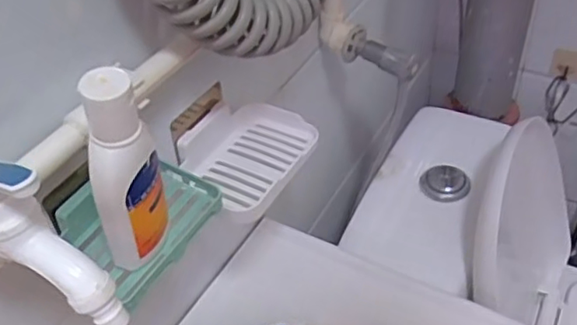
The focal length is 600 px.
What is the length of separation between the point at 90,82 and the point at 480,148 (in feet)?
2.576

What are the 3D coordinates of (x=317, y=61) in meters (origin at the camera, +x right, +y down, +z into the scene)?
(0.040, -0.138, 0.829)

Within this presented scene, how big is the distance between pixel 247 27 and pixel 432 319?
1.259 feet

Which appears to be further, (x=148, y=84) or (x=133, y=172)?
(x=148, y=84)

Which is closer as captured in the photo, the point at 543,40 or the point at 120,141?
the point at 120,141

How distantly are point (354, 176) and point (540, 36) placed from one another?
522 mm

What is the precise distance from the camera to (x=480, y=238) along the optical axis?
0.827 metres

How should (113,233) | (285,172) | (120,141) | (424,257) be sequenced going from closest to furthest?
(120,141) → (113,233) → (285,172) → (424,257)

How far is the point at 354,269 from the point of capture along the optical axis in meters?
0.719

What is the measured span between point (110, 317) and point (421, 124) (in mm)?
781

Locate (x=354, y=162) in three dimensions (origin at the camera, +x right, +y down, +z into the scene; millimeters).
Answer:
(114, 1, 1046)

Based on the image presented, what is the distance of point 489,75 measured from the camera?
111.5 cm

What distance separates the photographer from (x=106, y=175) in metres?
0.378

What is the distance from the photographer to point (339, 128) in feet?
3.189

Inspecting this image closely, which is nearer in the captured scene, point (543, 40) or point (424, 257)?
point (424, 257)

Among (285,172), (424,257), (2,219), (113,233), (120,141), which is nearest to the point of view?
(2,219)

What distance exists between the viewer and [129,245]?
0.421 m

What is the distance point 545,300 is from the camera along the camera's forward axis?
1.046 metres

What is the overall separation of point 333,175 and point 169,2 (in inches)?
25.57

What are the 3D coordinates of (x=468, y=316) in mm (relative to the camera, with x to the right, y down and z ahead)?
(196, 168, 660)

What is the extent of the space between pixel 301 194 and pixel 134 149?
0.675 metres

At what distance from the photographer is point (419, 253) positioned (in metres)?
0.798

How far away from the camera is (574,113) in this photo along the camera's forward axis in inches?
48.26
